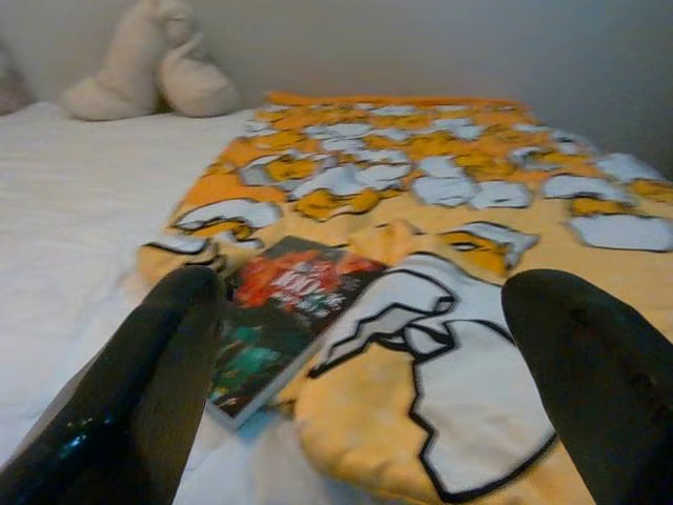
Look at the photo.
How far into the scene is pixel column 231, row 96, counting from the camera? By my estimate, pixel column 231, row 96 is 46.8 inches from the camera.
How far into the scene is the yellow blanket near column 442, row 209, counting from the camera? By my estimate, the yellow blanket near column 442, row 209 is 23.3 inches from the camera.
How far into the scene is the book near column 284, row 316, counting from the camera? By my estimate, the book near column 284, row 316 is 14.3 inches from the camera.
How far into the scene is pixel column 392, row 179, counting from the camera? By my estimate, pixel column 392, row 179 is 27.6 inches from the camera.
